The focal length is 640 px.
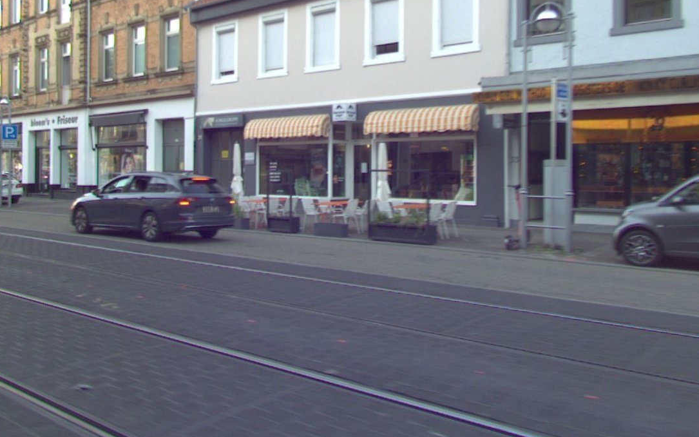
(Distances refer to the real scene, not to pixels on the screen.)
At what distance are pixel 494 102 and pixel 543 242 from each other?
3276 millimetres

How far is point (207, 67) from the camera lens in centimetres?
2336

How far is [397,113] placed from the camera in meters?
18.3

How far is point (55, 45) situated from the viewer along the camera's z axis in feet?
96.6

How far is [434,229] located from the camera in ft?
43.1

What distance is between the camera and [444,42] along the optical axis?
695 inches

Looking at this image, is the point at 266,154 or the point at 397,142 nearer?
the point at 397,142

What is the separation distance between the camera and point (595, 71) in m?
13.6

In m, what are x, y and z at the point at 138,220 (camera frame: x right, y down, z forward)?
(-4.48, 0.06, 13.40)

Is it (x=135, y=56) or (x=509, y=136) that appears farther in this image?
(x=135, y=56)

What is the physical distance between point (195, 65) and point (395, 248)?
13.9 meters

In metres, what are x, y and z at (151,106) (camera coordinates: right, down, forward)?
(-8.13, -4.43, 25.43)

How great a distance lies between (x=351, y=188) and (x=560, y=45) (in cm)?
776

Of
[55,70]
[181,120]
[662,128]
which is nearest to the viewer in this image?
[662,128]

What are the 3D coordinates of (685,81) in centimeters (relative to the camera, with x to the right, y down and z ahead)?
(634, -255, 1260)

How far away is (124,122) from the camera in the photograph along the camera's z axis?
86.9ft

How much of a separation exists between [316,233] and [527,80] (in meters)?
6.04

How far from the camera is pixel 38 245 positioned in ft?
38.6

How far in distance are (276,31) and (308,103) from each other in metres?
2.96

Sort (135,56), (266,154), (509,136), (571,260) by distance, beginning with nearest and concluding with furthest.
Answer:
(571,260)
(509,136)
(266,154)
(135,56)

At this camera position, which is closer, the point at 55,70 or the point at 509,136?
the point at 509,136

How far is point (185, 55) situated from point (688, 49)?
17024 millimetres

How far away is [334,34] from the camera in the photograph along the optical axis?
19.9 metres
